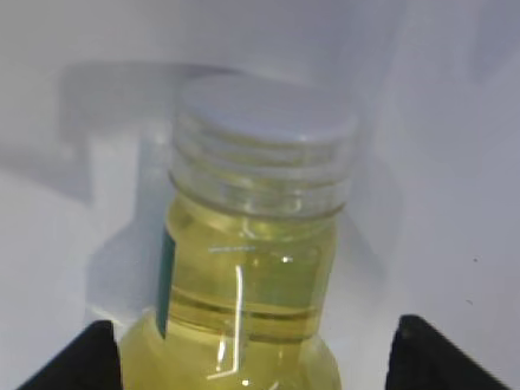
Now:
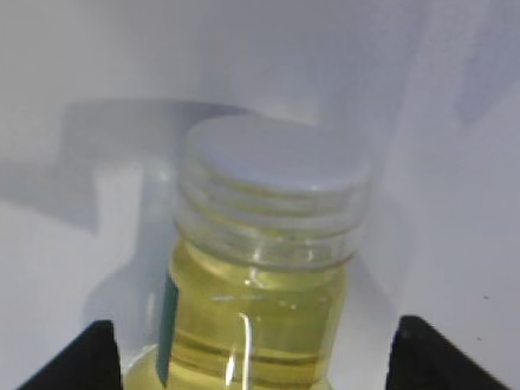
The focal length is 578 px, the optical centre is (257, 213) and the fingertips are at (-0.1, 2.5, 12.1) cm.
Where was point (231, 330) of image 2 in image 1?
[225, 280]
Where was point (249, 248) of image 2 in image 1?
[242, 199]
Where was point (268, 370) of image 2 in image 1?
[262, 323]
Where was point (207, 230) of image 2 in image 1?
[201, 183]
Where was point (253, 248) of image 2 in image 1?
[245, 199]
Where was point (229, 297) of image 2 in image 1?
[223, 248]
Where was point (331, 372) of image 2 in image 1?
[323, 331]
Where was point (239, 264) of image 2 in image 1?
[232, 215]
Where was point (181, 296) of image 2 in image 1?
[178, 248]
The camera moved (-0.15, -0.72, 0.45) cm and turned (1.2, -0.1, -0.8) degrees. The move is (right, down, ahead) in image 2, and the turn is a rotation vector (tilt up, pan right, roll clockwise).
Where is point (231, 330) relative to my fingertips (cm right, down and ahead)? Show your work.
In image 1: (225, 280)
Lens distortion: small
With the camera's turn undone = (225, 280) rotated by (-1.2, 0.1, 0.8) degrees = (225, 292)
Shift in y = 292 - 330 = -38 px
Pixels from centre = 292 - 213 = 79 px
Depth = (focal length * move down - pixels from centre * move ahead) / shift = (578 * (-0.72) - 79 * 0.45) / (-38) = (-416.16 - 35.55) / (-38) = -451.71 / (-38) = 11.9 cm
Right of the camera = (x - centre x) * depth / focal length = (231 - 257) * 11.9 / 578 = -0.5 cm
Down from the camera = (y - centre y) * depth / focal length = (330 - 213) * 11.9 / 578 = 2.4 cm
From the fingertips = (right, down, depth) - fingertips = (-0.5, 2.4, 11.9) - (-0.1, 2.5, 12.1) = (-0.4, -0.1, -0.2) cm
Between the fingers? yes
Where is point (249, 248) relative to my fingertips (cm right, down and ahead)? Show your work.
In image 1: (242, 199)
Lens distortion: small
With the camera's turn undone = (242, 199) rotated by (-1.2, 0.1, 0.8) degrees = (243, 211)
Shift in y = 211 - 248 = -37 px
Pixels from centre = 211 - 213 = -2 px
Depth = (focal length * move down - pixels from centre * move ahead) / shift = (578 * (-0.72) - (-2) * 0.45) / (-37) = (-416.16 - (-0.9)) / (-37) = -415.26 / (-37) = 11.2 cm
Right of the camera = (x - centre x) * depth / focal length = (249 - 257) * 11.2 / 578 = -0.2 cm
Down from the camera = (y - centre y) * depth / focal length = (248 - 213) * 11.2 / 578 = 0.7 cm
From the fingertips = (right, down, depth) - fingertips = (-0.2, 0.7, 11.2) - (-0.1, 2.5, 12.1) = (-0.1, -1.8, -0.9) cm
Between the fingers? no
